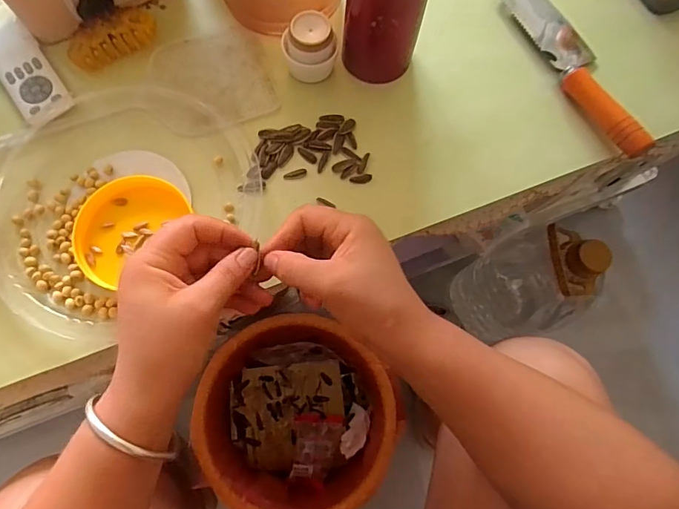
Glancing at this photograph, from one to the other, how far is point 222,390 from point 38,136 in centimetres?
37.2

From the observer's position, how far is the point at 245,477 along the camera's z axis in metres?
0.564

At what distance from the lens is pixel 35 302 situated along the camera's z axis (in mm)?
341

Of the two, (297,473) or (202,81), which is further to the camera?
(297,473)

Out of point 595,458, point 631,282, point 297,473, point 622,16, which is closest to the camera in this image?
point 595,458

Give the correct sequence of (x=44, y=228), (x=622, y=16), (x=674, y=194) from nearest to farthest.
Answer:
1. (x=44, y=228)
2. (x=622, y=16)
3. (x=674, y=194)

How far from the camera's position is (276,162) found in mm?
396

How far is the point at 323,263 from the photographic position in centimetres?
27.5

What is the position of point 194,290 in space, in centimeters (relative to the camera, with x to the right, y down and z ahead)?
(-8.9, 2.2, 26.4)

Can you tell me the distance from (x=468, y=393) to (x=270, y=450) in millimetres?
404

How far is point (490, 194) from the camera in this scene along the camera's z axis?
0.395 m

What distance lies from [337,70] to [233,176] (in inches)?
5.88

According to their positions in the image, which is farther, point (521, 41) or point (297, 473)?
point (297, 473)

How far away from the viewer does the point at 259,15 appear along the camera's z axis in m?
0.438

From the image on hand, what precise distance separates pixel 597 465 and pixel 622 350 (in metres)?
1.423

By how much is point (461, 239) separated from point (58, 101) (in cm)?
59.7

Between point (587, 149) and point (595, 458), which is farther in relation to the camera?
point (587, 149)

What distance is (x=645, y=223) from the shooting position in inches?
51.76

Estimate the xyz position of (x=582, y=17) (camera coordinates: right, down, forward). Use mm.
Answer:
(253, -248, 474)

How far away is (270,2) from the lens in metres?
0.441

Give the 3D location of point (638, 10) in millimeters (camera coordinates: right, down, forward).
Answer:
(297, -244, 455)

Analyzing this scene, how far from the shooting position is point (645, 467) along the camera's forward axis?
276mm

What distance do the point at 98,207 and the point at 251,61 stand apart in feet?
0.670
